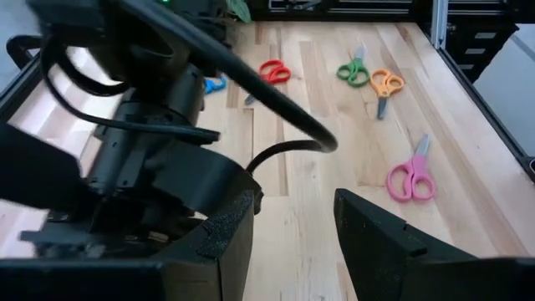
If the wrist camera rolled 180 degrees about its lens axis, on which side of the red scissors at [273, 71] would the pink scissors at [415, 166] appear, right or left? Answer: left
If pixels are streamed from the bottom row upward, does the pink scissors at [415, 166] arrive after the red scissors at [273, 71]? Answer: no
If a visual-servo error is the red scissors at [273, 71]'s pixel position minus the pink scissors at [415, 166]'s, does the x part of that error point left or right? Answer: left
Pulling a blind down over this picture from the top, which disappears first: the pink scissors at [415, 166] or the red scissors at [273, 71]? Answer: the red scissors
